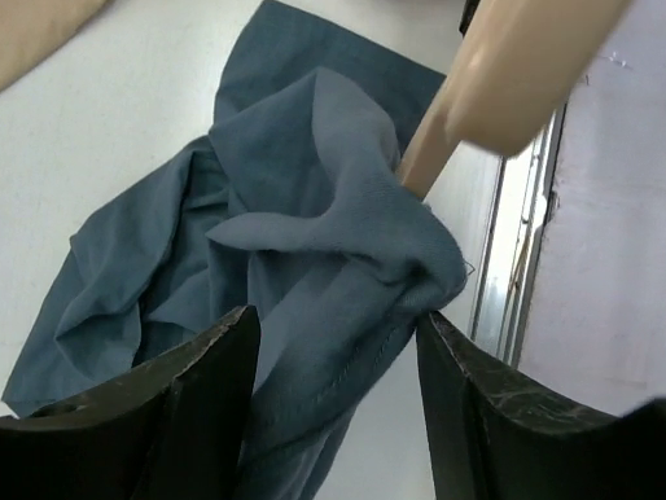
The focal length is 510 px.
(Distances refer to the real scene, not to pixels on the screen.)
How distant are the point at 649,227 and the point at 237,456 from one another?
0.383 meters

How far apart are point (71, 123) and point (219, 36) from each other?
0.153m

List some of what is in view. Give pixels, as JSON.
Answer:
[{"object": "t-shirt", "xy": [311, 245]}]

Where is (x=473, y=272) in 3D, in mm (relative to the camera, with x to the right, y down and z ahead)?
(114, 18, 407)

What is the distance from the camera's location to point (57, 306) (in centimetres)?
40.5

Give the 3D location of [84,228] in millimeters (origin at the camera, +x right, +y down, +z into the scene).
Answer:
(-196, -17, 409)

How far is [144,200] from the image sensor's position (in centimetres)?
41.6

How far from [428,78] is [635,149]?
0.173 meters

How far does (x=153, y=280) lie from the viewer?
408 millimetres

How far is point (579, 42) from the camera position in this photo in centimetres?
8.4

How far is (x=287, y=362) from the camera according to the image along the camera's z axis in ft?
0.458

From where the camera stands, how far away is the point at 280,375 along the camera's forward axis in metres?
0.139

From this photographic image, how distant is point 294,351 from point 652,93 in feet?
1.285

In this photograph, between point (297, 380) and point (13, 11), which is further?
point (13, 11)

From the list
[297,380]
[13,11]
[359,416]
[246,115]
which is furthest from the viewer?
[13,11]

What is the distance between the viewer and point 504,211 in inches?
15.99

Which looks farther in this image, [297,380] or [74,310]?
[74,310]

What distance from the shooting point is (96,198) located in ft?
1.500
